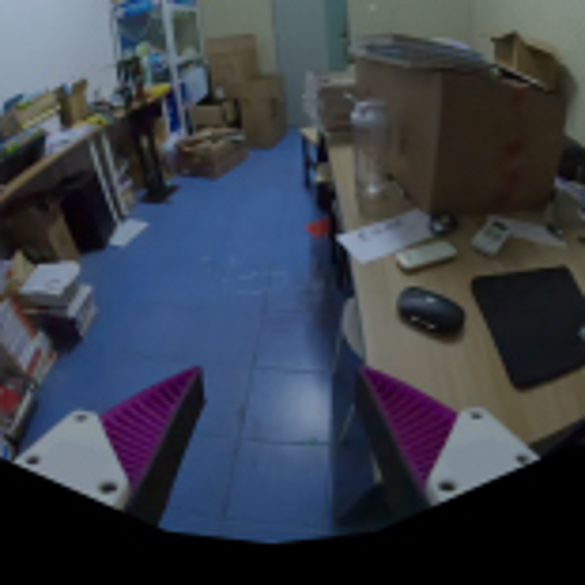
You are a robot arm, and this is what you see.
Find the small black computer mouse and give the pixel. 432,307
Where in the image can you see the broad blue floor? 209,296
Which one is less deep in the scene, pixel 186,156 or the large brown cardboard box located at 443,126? The large brown cardboard box located at 443,126
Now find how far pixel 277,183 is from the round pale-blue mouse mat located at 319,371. Not in view
